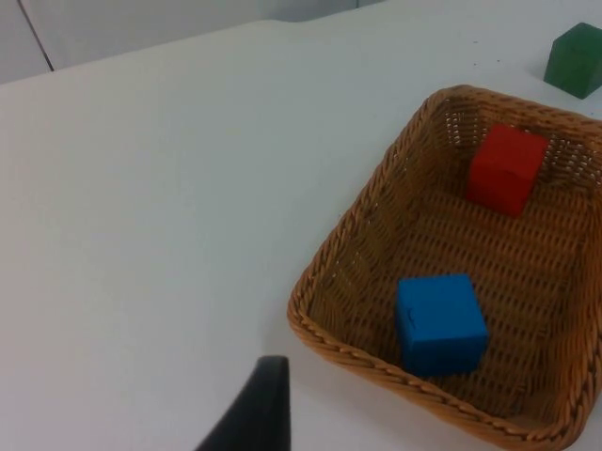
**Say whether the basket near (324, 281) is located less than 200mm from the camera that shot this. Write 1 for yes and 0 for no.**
0

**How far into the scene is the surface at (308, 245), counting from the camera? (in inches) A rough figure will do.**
20in from the camera.

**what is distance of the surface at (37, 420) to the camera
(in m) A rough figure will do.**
I'd estimate 0.42m.

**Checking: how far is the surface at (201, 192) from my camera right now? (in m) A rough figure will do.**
Somewhere near 0.56m.

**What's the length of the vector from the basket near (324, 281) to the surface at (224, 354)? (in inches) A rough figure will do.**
Roughly 4in in a straight line.

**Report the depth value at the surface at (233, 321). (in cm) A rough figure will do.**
Estimated at 46cm.

